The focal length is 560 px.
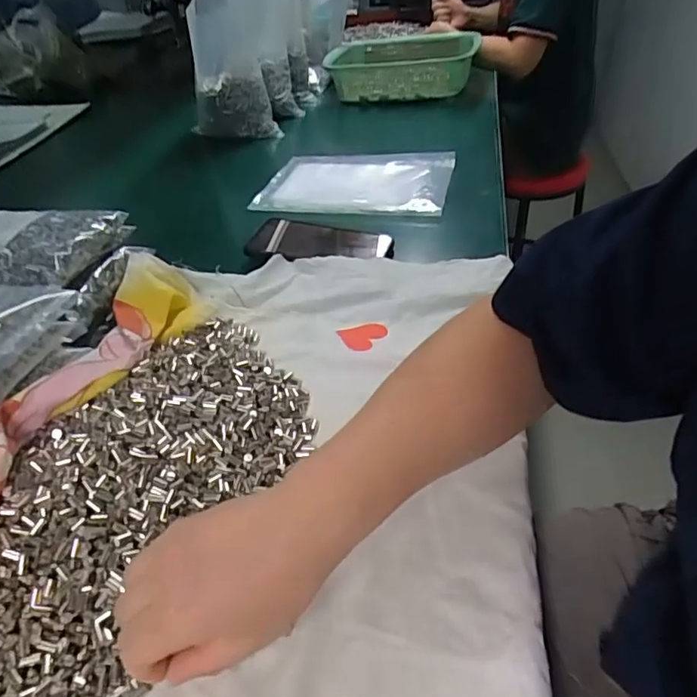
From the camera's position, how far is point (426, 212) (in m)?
0.711

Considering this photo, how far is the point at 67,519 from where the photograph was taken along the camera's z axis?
34.7 centimetres

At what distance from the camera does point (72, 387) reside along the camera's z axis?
0.446 metres

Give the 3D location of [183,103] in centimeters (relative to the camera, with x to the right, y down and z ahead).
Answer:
(-31.5, -46.6, 105.7)

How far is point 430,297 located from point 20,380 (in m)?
0.369

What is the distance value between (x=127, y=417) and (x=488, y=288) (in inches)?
14.12

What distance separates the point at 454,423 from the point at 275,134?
0.842 m

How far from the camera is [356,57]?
1083 millimetres

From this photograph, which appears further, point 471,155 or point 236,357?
point 471,155

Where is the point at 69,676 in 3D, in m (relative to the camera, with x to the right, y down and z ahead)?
(-0.149, 0.176, 0.296)

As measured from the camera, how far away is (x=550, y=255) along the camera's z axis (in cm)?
32.7

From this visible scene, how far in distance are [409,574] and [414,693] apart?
6.8 cm

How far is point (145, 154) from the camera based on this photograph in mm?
1037

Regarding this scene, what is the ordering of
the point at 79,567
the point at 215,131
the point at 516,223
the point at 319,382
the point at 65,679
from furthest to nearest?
the point at 516,223 → the point at 215,131 → the point at 319,382 → the point at 79,567 → the point at 65,679

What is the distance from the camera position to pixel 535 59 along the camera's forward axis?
1.156 m

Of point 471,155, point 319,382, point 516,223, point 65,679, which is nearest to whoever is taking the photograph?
point 65,679

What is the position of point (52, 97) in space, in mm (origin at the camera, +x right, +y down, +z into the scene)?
(-706, -600, 1322)

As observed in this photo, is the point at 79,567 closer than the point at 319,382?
Yes

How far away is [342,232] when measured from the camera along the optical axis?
25.83 inches

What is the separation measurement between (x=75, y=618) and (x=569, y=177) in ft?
4.953

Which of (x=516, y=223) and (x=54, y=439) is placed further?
(x=516, y=223)

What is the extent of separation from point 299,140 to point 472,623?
0.966m

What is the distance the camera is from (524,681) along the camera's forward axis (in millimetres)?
288
